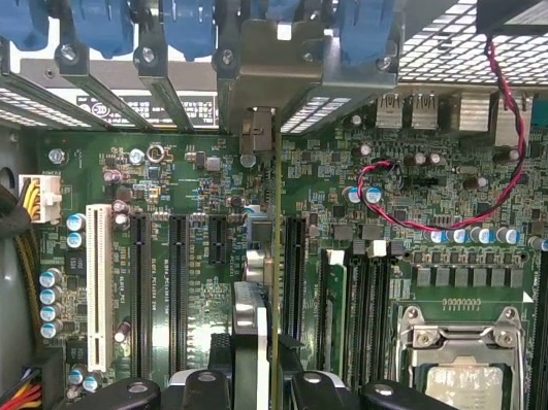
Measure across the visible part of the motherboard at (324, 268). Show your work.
True span ≈ 27.4 cm
Endpoints: (41, 263), (542, 272)
Span in the image = √((542 - 41)² + (272 - 263)²) = 501 px
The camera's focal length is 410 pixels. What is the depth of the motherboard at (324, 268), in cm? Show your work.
Depth = focal length · true span / span in the image = 410 · 27.4 / 501 = 22.4 cm
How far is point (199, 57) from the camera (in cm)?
10.0
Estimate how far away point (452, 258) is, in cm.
22.0
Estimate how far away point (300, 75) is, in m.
0.10
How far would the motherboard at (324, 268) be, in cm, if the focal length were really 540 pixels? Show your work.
Depth = focal length · true span / span in the image = 540 · 27.4 / 501 = 29.5 cm
